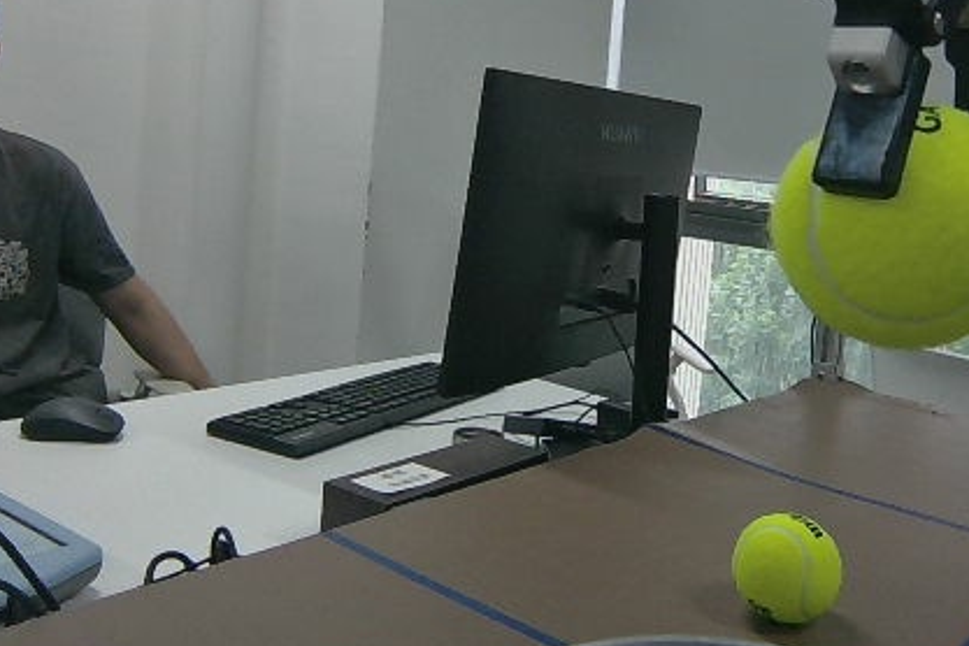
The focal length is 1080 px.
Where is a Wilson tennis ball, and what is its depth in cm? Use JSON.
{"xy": [784, 563], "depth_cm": 66.2}
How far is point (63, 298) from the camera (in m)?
1.865
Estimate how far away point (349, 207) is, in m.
2.418
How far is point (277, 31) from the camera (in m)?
2.537
